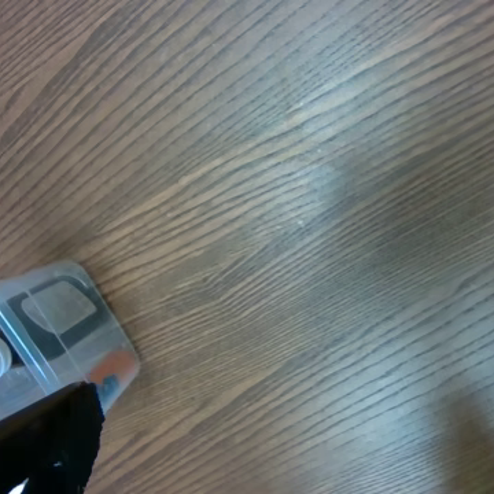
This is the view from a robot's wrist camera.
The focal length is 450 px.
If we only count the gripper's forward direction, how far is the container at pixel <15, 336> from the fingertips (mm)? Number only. 144
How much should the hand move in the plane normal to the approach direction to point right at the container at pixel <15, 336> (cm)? left 17.5 and down 8.8
